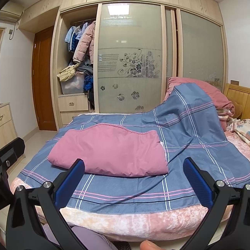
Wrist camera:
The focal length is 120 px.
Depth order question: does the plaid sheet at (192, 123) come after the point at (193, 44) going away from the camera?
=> no
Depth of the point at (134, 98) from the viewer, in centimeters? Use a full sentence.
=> Measured from the camera, the point at (134, 98) is 134.5cm away.
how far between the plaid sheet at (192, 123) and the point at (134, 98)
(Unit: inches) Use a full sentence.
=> The direct distance between the plaid sheet at (192, 123) and the point at (134, 98) works out to 29.3in.
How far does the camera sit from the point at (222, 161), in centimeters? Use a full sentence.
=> The camera sees the point at (222, 161) at a depth of 45.8cm.
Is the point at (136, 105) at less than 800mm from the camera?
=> no
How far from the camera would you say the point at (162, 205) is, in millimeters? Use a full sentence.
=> Relative to the camera, the point at (162, 205) sits at a depth of 323mm.
